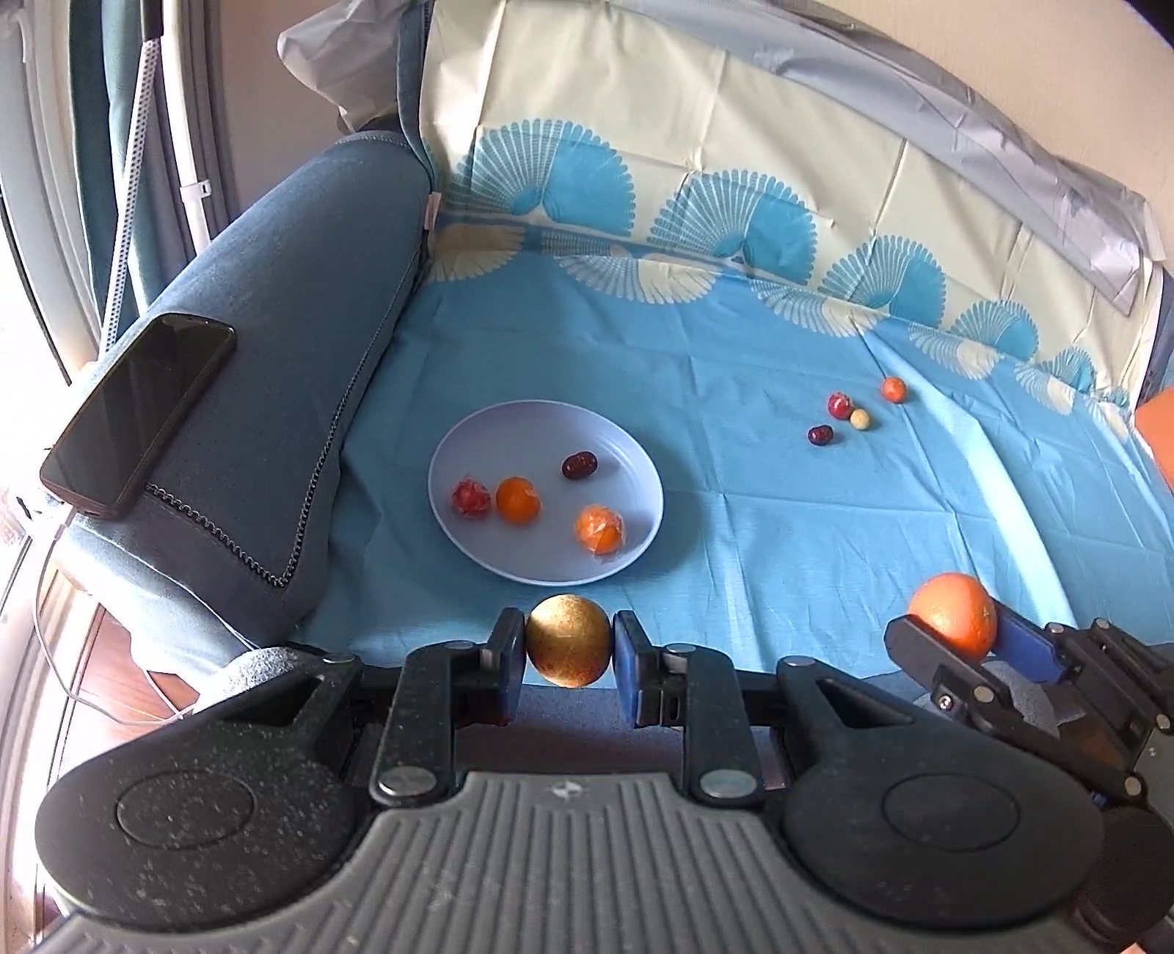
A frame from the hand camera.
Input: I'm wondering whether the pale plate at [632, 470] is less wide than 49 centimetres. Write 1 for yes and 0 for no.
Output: 1
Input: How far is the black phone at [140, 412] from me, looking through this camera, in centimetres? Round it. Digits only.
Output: 25
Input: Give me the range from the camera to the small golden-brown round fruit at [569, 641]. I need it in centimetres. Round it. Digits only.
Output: 13
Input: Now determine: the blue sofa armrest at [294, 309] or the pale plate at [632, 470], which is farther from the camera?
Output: pale plate
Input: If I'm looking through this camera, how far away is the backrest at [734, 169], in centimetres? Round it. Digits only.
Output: 67
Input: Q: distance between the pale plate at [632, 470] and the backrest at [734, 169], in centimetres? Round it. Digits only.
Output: 51
